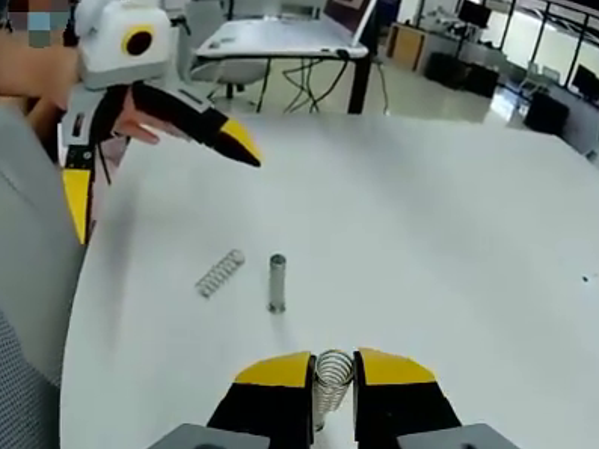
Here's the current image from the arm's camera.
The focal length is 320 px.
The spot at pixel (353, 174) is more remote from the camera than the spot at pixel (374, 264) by 129 mm.
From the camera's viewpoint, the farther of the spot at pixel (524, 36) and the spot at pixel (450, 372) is the spot at pixel (524, 36).
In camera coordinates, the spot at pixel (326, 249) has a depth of 320 mm.
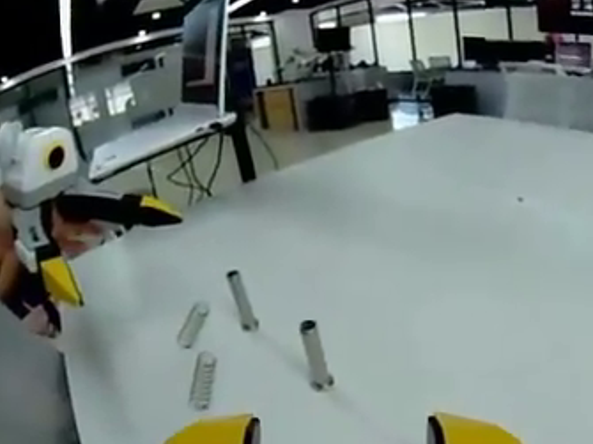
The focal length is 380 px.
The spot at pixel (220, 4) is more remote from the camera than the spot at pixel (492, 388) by 356 mm.
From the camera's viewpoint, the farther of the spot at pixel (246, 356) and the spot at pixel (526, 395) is the spot at pixel (246, 356).
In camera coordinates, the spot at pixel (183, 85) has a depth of 848 mm.
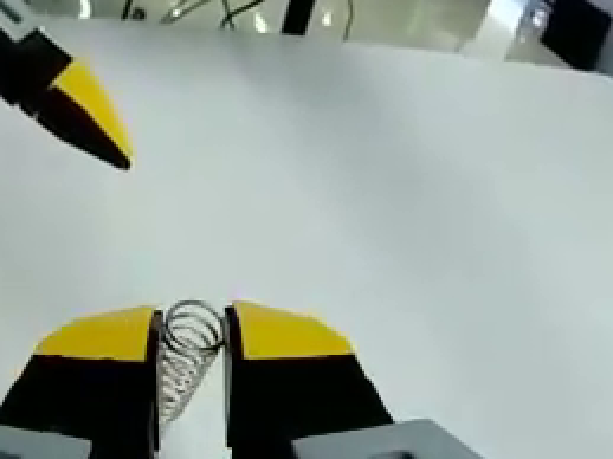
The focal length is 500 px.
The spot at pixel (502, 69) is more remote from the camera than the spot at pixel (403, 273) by 384 mm.
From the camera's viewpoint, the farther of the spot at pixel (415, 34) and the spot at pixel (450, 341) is the spot at pixel (415, 34).
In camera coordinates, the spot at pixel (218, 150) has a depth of 358 mm.
